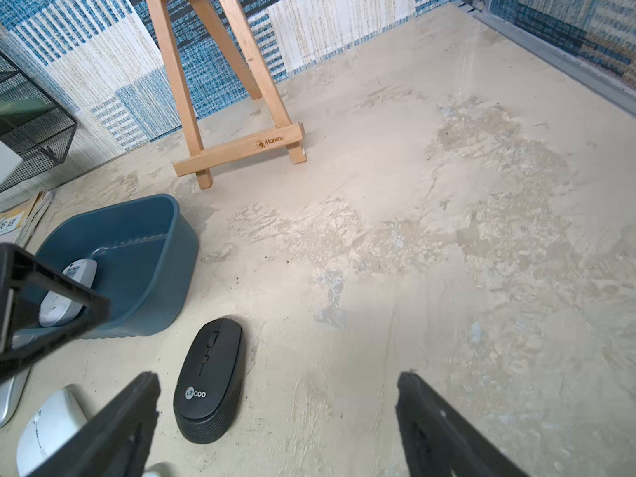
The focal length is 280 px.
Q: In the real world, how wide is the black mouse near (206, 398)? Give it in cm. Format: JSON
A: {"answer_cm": 5.9}
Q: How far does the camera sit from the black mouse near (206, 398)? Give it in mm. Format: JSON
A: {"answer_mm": 236}
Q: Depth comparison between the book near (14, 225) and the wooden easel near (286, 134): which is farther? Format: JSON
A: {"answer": "book"}
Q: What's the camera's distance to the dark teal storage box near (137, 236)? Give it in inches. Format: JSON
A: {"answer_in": 16.7}
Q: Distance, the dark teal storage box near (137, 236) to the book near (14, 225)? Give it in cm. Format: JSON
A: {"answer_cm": 41.9}
